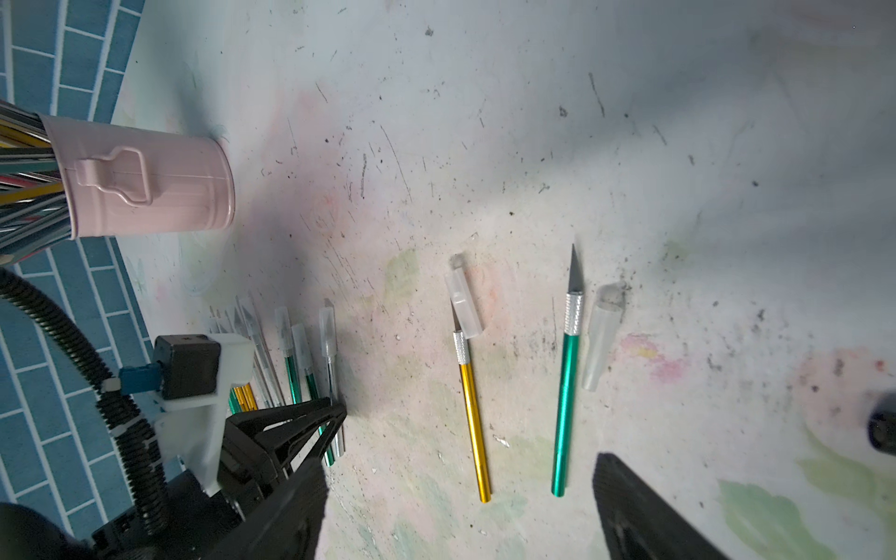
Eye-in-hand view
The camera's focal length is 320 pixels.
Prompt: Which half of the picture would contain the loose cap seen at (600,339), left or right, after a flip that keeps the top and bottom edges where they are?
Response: left

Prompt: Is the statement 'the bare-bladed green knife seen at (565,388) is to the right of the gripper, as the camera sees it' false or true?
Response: true

